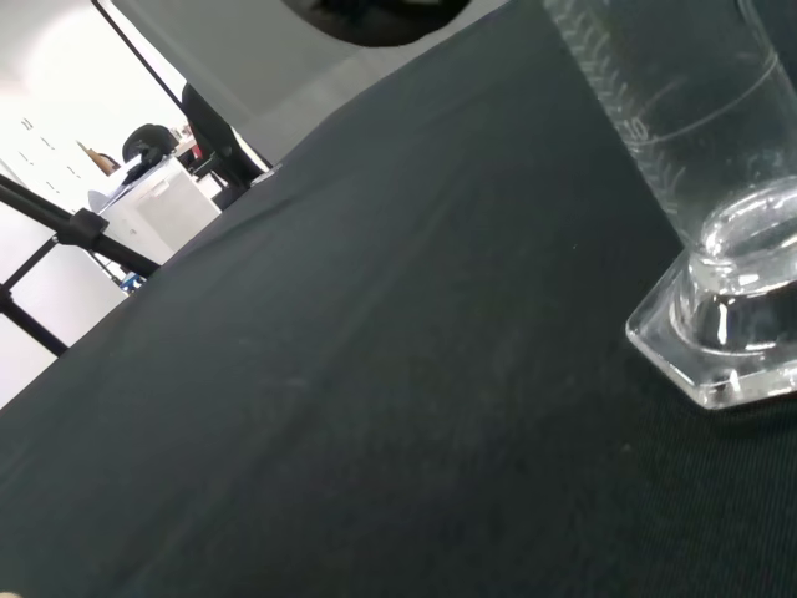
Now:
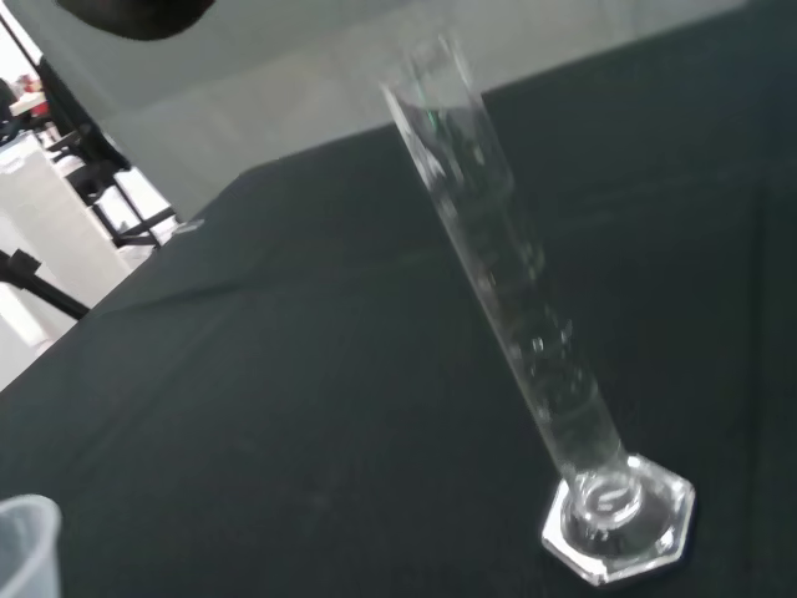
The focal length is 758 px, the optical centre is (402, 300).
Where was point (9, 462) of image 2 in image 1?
[38, 416]
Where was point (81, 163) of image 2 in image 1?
[224, 183]
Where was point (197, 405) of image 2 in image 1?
[216, 318]
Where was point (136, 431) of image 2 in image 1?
[152, 359]
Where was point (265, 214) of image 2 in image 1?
[338, 136]
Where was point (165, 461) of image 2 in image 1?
[164, 381]
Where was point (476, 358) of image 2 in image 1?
[546, 168]
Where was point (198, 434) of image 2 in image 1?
[206, 345]
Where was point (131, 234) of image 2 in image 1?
hidden
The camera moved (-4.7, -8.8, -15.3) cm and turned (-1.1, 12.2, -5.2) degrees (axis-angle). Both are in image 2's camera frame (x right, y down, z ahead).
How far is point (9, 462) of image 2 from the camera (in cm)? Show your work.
Match in image 1: (38, 416)
Lens distortion: small
Corrected for the turn = (38, 416) rotated by (1.1, -12.2, 5.2) degrees = (-196, 370)
Shift in x = -196 - 9 = -205 px
Pixels from centre = -196 - 402 = -598 px
Depth = (focal length × move right - pixels from centre × move ahead) / shift = (758 × (-4.7) - (-598) × (-15.3)) / (-205) = (-3562.6 - 9149.4) / (-205) = -12712 / (-205) = 62.0 cm
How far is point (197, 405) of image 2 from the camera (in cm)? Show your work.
Match in image 1: (216, 318)
Lens distortion: small
Corrected for the turn = (216, 318) rotated by (1.1, -12.2, 5.2) degrees = (32, 278)
Shift in x = 32 - 197 = -165 px
Pixels from centre = 32 - 402 = -370 px
Depth = (focal length × move right - pixels from centre × move ahead) / shift = (758 × (-4.7) - (-370) × (-15.3)) / (-165) = (-3562.6 - 5661) / (-165) = -9223.6 / (-165) = 55.9 cm
